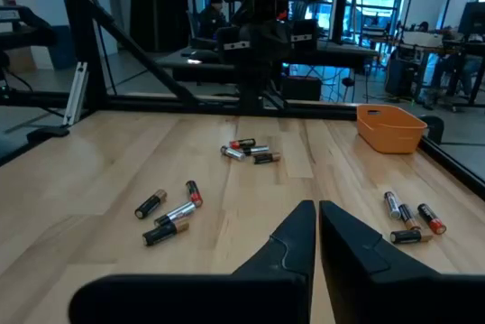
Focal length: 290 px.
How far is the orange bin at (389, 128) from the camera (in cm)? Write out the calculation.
True size ≈ 13.4 cm
Opposite edges: (358, 129), (424, 129)
Apparent size = 424 − 358 = 66 px
Distance from the camera = focal length × true size ÷ apparent size = 290 × 13.4 ÷ 66 = 58.9 cm
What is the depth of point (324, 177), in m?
0.471
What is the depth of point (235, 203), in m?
0.388
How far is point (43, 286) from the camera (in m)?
0.254
